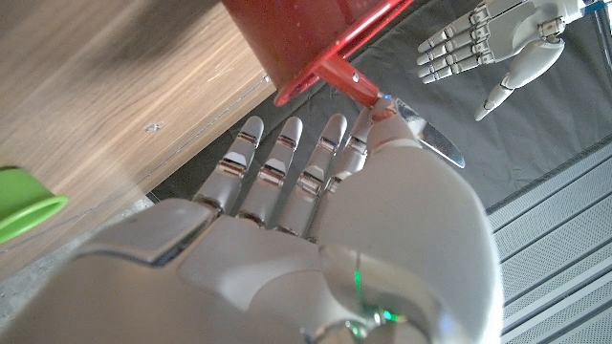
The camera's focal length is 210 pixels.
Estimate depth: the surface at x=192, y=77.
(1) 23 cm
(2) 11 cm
1
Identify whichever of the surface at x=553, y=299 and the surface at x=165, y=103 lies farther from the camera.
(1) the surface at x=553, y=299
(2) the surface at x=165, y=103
1
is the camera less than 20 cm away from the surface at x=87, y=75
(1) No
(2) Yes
2
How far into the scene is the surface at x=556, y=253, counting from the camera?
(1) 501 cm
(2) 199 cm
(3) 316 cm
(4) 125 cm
4
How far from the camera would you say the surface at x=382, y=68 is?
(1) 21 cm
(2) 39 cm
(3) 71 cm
3
